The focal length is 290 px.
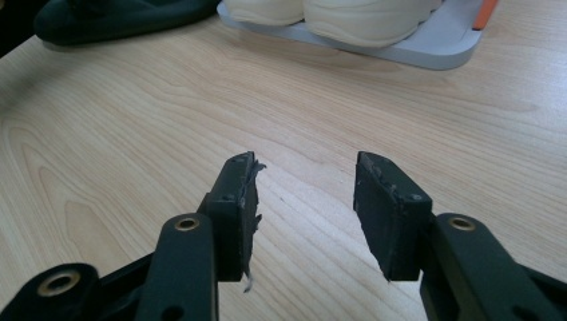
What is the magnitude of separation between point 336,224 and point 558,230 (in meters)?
0.102

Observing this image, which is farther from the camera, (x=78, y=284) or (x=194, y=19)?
(x=194, y=19)

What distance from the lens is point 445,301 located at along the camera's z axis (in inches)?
2.52

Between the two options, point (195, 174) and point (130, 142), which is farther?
point (130, 142)

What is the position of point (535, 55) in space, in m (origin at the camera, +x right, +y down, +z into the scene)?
(0.165, -0.068, 0.188)

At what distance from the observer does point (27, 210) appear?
0.225 metres

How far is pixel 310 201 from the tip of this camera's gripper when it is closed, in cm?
6.2

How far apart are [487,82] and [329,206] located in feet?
0.433

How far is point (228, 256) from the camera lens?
75mm

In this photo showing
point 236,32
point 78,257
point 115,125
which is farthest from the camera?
point 236,32

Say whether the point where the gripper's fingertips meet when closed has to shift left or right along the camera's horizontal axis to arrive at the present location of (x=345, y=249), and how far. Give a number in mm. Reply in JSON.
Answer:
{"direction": "right", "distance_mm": 24}

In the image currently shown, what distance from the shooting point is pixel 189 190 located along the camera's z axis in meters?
0.198

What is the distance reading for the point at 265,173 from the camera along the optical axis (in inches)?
7.48

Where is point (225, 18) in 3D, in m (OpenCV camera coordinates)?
(-0.058, -0.142, 0.290)

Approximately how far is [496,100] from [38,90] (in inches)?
16.96

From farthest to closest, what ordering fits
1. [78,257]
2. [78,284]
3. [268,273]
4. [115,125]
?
[115,125], [78,257], [268,273], [78,284]

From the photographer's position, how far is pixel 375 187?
85 mm

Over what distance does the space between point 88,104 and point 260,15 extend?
0.616 ft

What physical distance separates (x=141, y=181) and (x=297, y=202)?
0.393 ft

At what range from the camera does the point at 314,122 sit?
20.3 centimetres

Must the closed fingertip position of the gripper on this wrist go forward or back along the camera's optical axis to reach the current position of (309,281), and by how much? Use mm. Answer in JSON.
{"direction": "forward", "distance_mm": 36}

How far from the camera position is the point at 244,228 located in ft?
0.245

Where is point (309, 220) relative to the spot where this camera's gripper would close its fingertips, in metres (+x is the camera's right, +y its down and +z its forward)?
(0.006, 0.028, 0.053)

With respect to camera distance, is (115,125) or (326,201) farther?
(115,125)

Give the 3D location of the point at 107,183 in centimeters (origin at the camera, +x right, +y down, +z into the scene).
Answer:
(-13.3, 1.8, 21.9)

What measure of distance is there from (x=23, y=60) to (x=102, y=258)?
13.44 inches

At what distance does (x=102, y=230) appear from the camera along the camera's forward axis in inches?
7.76
